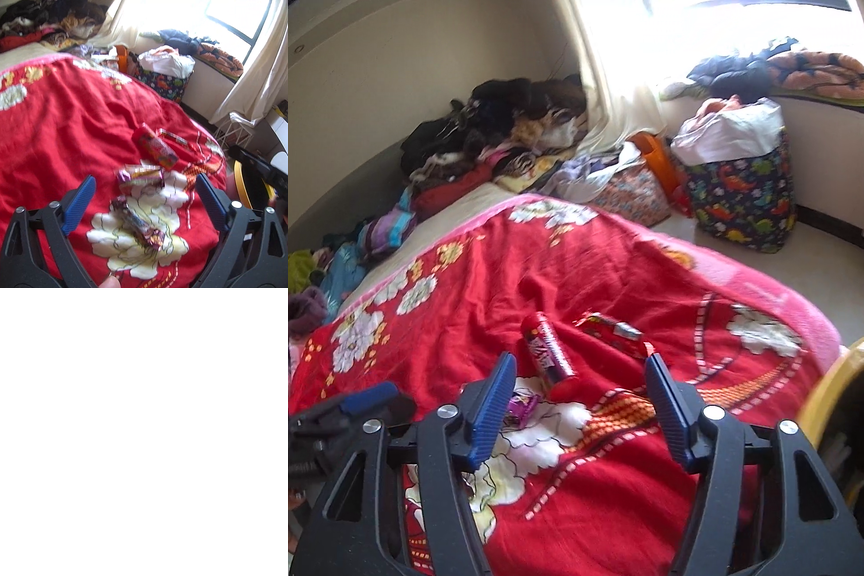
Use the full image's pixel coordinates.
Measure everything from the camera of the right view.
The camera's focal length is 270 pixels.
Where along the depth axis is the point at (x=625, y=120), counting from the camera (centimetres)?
Roughly 139.5 cm.
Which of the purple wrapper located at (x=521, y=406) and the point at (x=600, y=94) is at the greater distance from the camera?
That would be the point at (x=600, y=94).
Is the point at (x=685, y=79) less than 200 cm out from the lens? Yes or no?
Yes
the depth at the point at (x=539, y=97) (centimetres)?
About 134.1 cm.
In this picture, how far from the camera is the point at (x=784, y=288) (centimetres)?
It's about 24.3 cm away.
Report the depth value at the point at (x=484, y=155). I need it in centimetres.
It's roughly 144.5 cm from the lens.
